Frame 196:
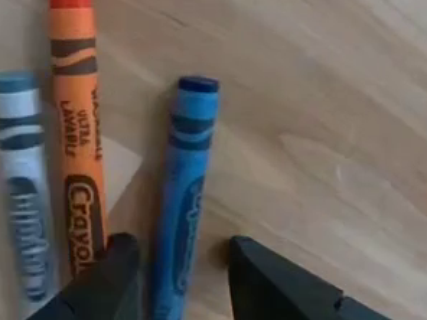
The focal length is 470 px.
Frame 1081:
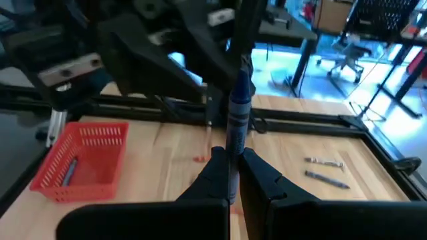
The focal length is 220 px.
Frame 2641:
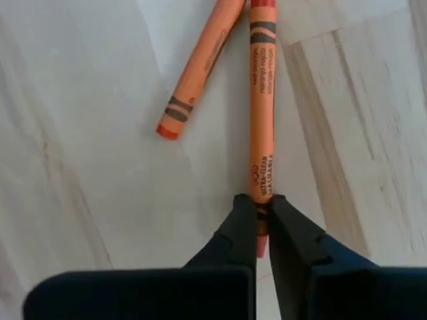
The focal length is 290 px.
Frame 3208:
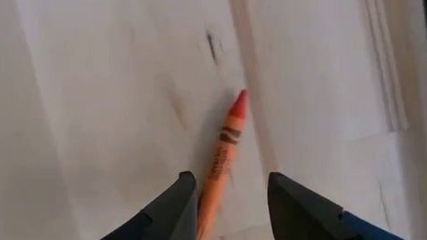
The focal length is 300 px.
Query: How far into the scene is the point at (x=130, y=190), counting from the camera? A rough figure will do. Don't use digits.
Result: five inches
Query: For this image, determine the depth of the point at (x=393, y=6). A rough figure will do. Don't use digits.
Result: six inches
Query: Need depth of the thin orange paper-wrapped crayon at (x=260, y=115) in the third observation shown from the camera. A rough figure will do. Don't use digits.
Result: four inches
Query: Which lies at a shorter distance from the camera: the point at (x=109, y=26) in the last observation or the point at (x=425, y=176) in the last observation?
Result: the point at (x=109, y=26) in the last observation
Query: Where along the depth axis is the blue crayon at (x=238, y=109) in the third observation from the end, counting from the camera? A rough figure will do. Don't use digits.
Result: four inches
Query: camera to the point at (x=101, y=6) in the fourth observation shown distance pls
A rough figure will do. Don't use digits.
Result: five inches
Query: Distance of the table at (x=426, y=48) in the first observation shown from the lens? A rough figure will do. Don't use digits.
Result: four inches
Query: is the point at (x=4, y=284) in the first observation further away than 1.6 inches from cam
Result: yep
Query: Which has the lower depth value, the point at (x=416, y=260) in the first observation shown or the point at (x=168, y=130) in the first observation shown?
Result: the point at (x=168, y=130) in the first observation shown
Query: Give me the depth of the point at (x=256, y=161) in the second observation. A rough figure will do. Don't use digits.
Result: three inches
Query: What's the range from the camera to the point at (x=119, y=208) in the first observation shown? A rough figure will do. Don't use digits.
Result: four inches
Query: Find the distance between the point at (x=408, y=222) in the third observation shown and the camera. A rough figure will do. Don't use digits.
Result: four inches
